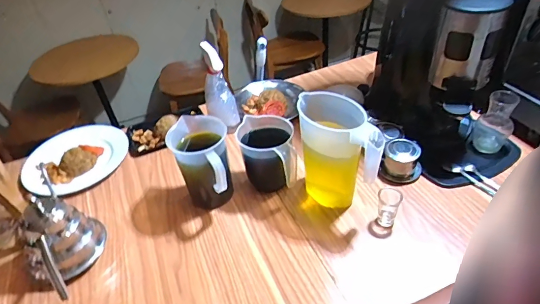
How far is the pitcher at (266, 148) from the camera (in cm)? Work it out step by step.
Opposite edges: (266, 114), (266, 192)
Real size ≈ 16.8 cm
Size in pixels = 192 − 114 = 78 px
Focal length ≈ 370 px
Depth = focal length × real size ÷ size in pixels = 370 × 16.8 ÷ 78 = 79.7 cm
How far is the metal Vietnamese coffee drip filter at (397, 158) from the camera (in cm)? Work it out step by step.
Opposite edges: (400, 138), (400, 184)
Real size ≈ 10.0 cm
Size in pixels = 184 − 138 = 46 px
Depth = focal length × real size ÷ size in pixels = 370 × 10.0 ÷ 46 = 80.4 cm
